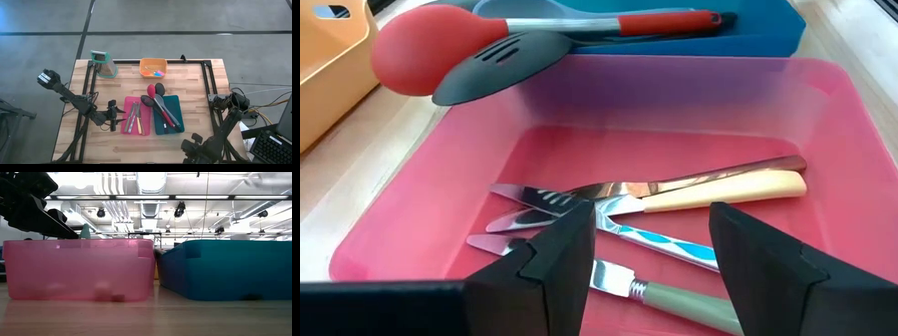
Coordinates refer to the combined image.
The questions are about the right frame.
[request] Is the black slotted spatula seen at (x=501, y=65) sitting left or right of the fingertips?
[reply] left
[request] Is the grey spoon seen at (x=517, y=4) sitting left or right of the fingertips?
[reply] left
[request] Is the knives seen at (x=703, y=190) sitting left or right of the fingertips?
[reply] right
